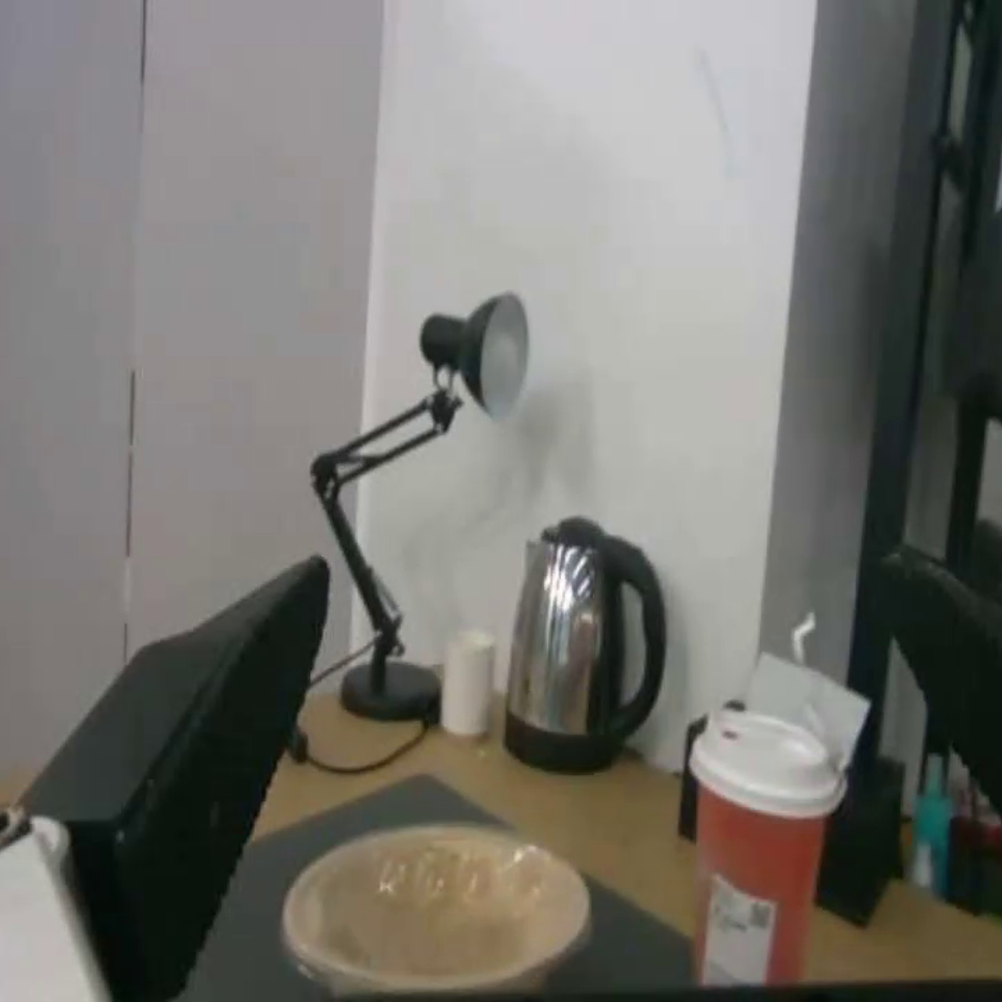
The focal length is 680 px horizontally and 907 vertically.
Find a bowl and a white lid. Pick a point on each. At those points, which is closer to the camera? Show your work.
Bowl: at (407, 909), depth ≈ 51.8 cm
White lid: at (764, 763), depth ≈ 40.2 cm
Comparison: 40.2 < 51.8
Closer to the camera: white lid
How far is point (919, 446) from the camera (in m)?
1.080
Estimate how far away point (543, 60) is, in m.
1.047
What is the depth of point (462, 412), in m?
1.177
